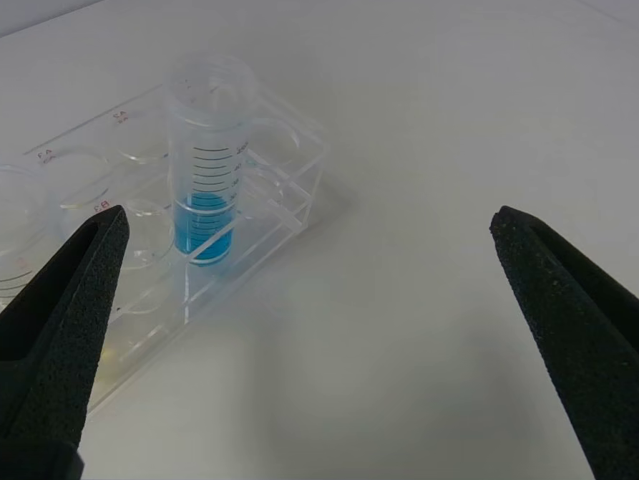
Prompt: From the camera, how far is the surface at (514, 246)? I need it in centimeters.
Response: 11.4 centimeters

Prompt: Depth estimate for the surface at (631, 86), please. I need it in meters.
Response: 0.475 meters

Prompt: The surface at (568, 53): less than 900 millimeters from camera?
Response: yes

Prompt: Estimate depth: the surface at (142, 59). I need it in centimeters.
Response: 33.5 centimeters

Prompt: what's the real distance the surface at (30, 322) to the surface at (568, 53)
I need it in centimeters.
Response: 54.7 centimeters

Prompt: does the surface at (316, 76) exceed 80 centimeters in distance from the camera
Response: no

